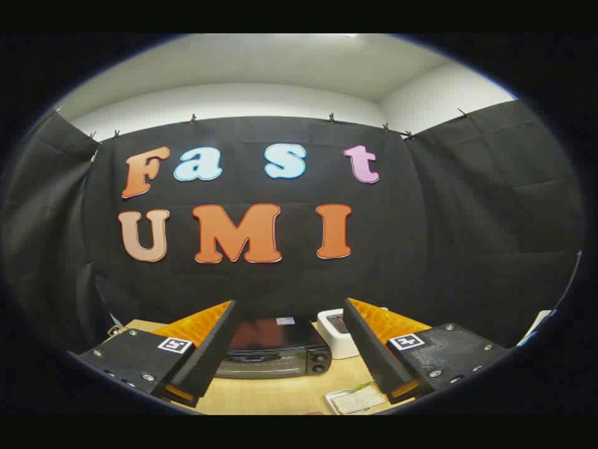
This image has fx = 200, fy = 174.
Work out whether the toaster oven at (275, 352) or the white appliance at (336, 333) is the more distant one. Answer: The white appliance
how much behind the point at (411, 263) is the point at (190, 100) Answer: About 14.5 in
Looking at this photo, what's the depth of the point at (313, 337)? Answer: About 16.7 in
At what distance from the camera does the point at (386, 184) appear? Answer: About 34.8 in
